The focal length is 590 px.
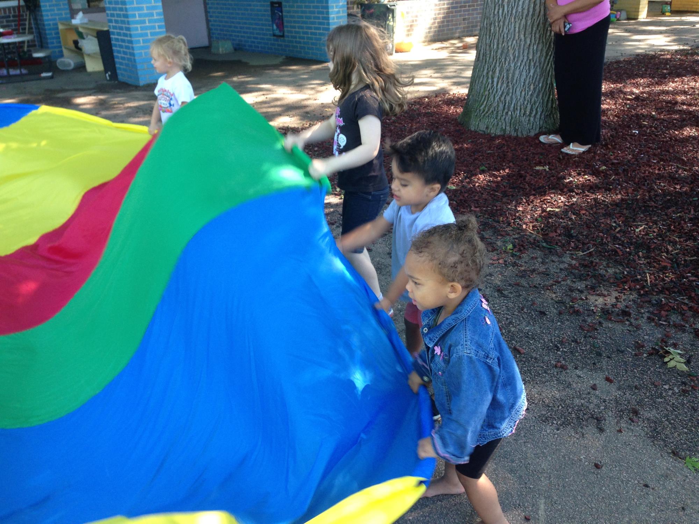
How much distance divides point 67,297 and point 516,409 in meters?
2.45

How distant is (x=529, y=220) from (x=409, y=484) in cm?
337

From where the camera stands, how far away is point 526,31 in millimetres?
6371

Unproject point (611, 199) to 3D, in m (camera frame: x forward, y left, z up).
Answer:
(5.05, -2.26, 0.53)

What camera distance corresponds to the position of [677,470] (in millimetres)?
2510

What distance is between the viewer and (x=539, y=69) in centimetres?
652

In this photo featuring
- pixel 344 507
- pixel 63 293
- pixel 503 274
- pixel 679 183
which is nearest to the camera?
pixel 344 507

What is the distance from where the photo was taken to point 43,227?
3.99 m

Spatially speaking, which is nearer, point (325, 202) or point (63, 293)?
point (63, 293)

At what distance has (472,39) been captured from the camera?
14.1 meters

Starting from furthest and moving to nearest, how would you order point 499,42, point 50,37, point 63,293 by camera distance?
point 50,37 > point 499,42 > point 63,293

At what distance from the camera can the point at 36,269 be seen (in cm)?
356

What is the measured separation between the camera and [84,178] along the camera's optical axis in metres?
4.26

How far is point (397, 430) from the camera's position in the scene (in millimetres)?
2258

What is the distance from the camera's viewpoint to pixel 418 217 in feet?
8.54

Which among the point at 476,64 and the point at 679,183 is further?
the point at 476,64

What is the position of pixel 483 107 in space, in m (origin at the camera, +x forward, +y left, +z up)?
(6.89, -1.58, 1.82)

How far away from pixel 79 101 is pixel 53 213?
580cm

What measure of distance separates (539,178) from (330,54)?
3137mm

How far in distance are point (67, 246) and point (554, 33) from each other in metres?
5.24

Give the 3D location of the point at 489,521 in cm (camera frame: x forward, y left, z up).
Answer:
(225, -54, -100)

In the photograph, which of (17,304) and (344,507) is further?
(17,304)

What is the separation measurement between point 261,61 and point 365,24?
989 centimetres
